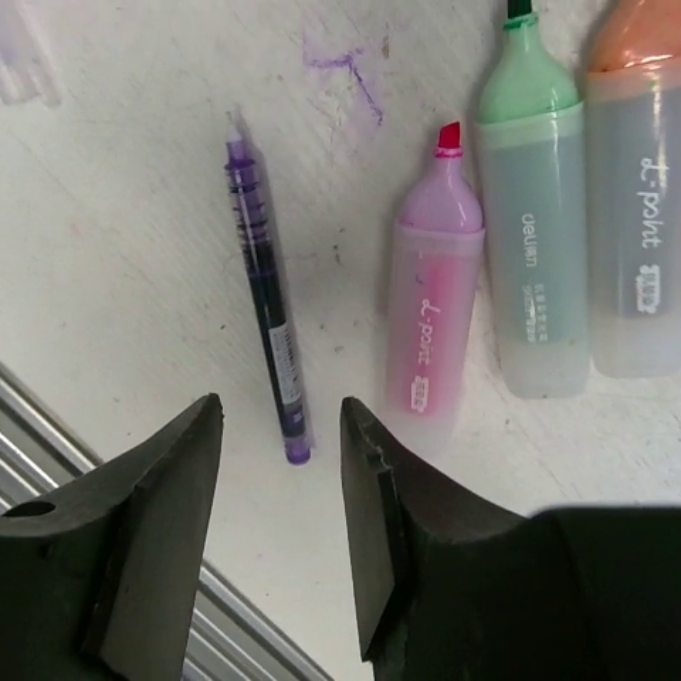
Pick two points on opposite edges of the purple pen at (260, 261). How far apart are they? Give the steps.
Actual size ≈ 12.1 cm
Edges: (229, 120), (304, 463)
Apparent size = √((304 - 229)² + (463 - 120)²) = 351 px
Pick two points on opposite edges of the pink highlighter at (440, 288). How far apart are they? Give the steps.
Actual size ≈ 2.3 cm
Edges: (392, 281), (475, 294)
Apparent size = √((475 - 392)² + (294 - 281)²) = 84 px
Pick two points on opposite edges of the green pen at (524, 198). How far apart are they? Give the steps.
Actual size ≈ 2.3 cm
Edges: (483, 200), (585, 197)
Apparent size = √((585 - 483)² + (200 - 197)²) = 102 px
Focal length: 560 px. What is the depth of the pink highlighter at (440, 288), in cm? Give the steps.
Distance = focal length · actual size / apparent size = 560 · 2.3 / 84 = 15.3 cm
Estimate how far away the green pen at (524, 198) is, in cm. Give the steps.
Distance = focal length · actual size / apparent size = 560 · 2.3 / 102 = 12.6 cm
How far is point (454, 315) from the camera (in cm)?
15.4
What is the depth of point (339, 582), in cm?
25.1
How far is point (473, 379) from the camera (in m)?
0.18
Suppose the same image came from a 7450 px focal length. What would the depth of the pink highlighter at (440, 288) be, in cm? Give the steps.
Distance = focal length · actual size / apparent size = 7450 · 2.3 / 84 = 204.0 cm
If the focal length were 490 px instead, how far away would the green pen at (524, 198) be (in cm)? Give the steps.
Distance = focal length · actual size / apparent size = 490 · 2.3 / 102 = 11.0 cm
